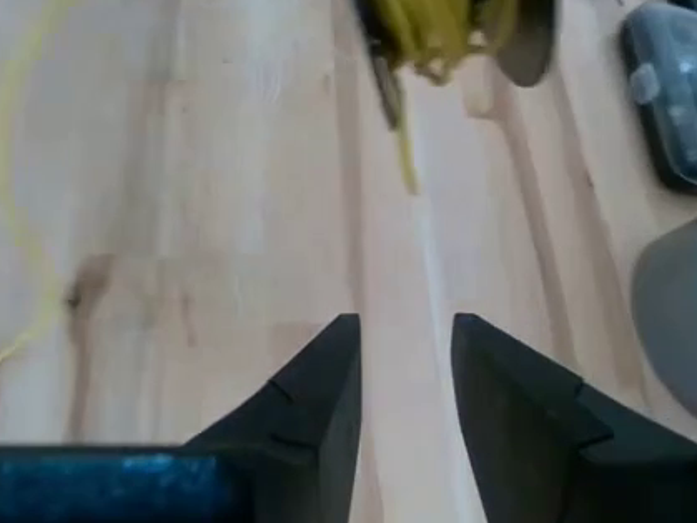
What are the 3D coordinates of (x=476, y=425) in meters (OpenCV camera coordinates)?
(0.021, 0.027, 0.091)

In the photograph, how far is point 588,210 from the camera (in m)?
0.34

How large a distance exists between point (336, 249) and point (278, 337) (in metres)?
0.06

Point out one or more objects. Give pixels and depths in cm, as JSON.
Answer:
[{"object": "loose curve", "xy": [0, 152], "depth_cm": 24.7}]

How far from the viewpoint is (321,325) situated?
260 millimetres

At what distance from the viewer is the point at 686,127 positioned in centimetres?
35.1

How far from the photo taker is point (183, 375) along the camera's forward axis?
0.767 feet

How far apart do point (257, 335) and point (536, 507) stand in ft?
0.63

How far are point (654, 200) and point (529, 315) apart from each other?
0.14m

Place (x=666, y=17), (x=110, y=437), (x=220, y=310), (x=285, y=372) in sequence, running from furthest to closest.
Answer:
(x=666, y=17), (x=220, y=310), (x=110, y=437), (x=285, y=372)

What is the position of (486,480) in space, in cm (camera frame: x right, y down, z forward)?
(2.2, 3.5, 8.7)

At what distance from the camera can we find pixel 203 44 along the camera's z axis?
300mm

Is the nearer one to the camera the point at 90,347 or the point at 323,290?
the point at 90,347

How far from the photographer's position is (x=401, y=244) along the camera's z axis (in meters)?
0.29

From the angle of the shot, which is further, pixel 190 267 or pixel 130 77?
pixel 130 77

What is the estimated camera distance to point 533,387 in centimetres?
7.3

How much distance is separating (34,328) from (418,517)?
0.18 m

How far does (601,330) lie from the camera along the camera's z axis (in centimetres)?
30.5
